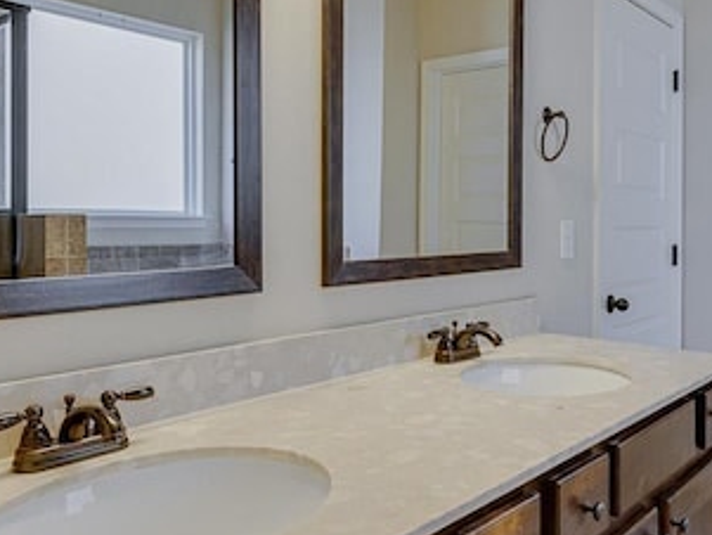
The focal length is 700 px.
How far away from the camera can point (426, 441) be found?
1.03 meters

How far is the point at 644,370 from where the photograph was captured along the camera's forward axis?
4.93 feet

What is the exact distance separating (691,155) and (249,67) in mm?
2255

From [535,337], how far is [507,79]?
73 cm

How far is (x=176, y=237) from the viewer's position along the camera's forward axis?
47.3 inches

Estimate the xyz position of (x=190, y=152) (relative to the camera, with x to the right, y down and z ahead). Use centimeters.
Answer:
(-29, -20, 123)

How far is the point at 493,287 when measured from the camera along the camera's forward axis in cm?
191

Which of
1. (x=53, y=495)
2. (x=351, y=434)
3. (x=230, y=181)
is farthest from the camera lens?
(x=230, y=181)

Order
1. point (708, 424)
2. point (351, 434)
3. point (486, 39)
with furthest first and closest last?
point (486, 39) > point (708, 424) > point (351, 434)

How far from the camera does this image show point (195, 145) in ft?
4.04

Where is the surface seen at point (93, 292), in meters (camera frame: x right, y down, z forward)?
(-0.40, 0.04, 1.08)

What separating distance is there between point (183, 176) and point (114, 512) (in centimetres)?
55

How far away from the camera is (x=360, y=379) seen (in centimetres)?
142

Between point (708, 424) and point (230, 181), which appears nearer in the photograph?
point (230, 181)

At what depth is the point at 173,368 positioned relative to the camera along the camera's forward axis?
1.15 meters

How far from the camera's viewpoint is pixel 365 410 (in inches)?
46.9

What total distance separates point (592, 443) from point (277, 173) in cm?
74

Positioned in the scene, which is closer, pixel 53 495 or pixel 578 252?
pixel 53 495

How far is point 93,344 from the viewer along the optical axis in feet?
3.57

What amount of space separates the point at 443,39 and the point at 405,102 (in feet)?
0.80

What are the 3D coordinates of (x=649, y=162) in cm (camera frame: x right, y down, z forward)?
(114, -41, 265)

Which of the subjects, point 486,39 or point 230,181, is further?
point 486,39

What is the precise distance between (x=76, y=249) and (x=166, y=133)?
0.26m
